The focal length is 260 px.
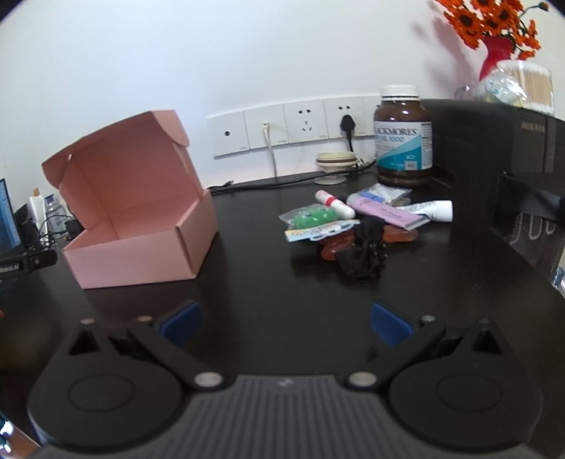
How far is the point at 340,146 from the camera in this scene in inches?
20.90

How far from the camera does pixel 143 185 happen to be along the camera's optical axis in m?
0.301

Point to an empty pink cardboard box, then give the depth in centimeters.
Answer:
(141, 247), 22.7 centimeters

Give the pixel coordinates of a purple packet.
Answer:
(384,211)

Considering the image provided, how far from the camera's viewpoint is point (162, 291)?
0.235 m

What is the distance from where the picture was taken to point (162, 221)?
33.6cm

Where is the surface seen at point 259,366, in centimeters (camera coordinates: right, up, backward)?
(-1.6, -7.9, -14.9)

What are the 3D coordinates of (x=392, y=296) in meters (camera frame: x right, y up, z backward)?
(0.083, -0.043, -0.184)

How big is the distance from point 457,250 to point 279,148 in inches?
16.67

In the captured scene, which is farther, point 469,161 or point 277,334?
point 469,161

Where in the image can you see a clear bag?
(311, 217)

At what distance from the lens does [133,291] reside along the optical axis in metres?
0.240

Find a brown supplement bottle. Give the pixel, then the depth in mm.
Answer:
(403, 138), 340 mm

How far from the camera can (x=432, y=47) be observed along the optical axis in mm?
408

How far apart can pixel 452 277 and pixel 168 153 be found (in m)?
0.322

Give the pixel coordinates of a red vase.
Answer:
[497, 52]

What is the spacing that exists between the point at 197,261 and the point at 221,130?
37.5cm

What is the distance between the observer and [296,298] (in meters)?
0.203

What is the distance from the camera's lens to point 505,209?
247mm

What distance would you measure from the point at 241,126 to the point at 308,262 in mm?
396

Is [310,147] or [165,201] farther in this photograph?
[310,147]

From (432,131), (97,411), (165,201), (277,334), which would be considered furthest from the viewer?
(432,131)

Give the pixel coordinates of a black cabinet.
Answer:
(501,148)
